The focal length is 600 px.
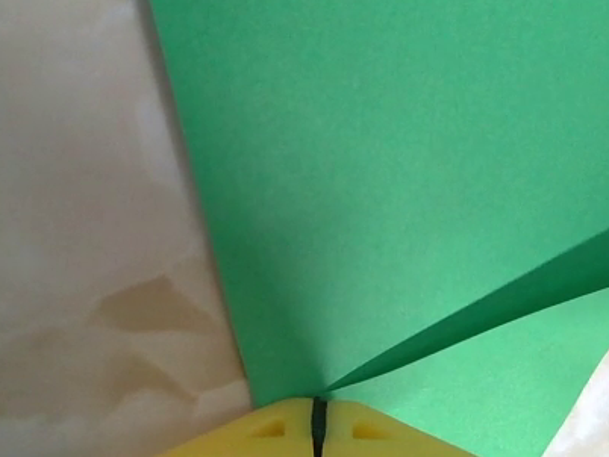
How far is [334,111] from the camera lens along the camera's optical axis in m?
0.08

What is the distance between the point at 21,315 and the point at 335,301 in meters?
0.04

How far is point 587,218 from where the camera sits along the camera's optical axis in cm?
10.8

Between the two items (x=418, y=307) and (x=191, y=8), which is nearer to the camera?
(x=191, y=8)

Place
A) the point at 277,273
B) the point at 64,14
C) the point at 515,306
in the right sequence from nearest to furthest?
the point at 64,14
the point at 277,273
the point at 515,306

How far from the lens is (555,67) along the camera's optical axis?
9.1 centimetres

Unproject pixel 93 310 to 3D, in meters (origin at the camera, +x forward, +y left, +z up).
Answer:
(0.072, 0.025, -0.010)

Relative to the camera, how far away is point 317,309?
8.7 cm

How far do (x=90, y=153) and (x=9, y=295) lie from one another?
18 millimetres

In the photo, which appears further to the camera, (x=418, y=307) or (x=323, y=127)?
(x=418, y=307)

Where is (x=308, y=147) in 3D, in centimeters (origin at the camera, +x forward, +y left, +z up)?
(7.7, -0.1, 1.0)

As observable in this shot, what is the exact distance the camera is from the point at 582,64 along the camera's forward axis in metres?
0.09

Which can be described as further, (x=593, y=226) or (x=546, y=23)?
(x=593, y=226)

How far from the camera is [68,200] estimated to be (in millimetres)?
66

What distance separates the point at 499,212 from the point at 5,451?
0.258ft

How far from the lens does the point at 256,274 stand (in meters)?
0.08

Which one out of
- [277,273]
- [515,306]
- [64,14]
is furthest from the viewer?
[515,306]

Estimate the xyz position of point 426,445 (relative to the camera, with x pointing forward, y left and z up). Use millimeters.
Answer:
(75, -15, -27)

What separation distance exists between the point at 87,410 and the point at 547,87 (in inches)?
3.21

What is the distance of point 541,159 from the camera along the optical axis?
97mm

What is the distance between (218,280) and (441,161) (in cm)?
3.7

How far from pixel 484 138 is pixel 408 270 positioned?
23 millimetres

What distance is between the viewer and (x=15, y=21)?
57 mm
